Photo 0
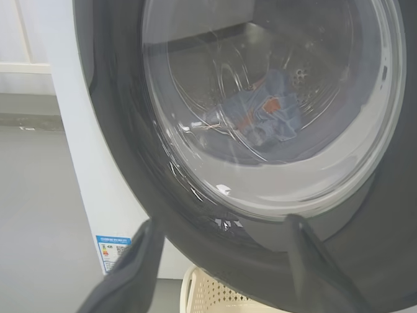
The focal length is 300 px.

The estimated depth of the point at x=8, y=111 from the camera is 138.0 centimetres.
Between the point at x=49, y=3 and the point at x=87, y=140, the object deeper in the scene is the point at x=87, y=140.
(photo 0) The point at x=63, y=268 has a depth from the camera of 70.9 centimetres.
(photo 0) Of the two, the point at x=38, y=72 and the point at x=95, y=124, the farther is the point at x=38, y=72.
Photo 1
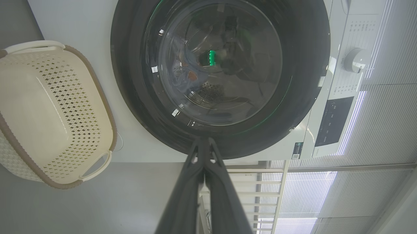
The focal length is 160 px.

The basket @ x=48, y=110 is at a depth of 42.5 centimetres.
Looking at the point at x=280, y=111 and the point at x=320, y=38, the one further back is the point at x=280, y=111.
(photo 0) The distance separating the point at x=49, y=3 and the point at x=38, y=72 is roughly 113.8 centimetres.
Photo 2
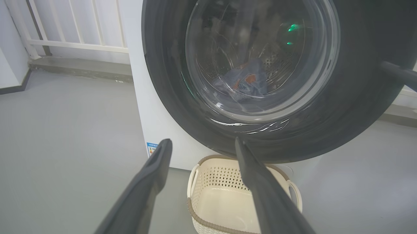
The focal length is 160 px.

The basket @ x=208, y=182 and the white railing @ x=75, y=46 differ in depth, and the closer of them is the basket.
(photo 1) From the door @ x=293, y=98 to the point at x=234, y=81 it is 14.8 centimetres.
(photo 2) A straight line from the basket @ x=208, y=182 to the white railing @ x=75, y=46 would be 161.9 centimetres long.
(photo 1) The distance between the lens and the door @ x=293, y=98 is 37.8 centimetres.
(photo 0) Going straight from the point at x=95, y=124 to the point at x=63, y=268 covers 41.4 centimetres.
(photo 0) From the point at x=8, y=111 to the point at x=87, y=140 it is 110.7 centimetres.
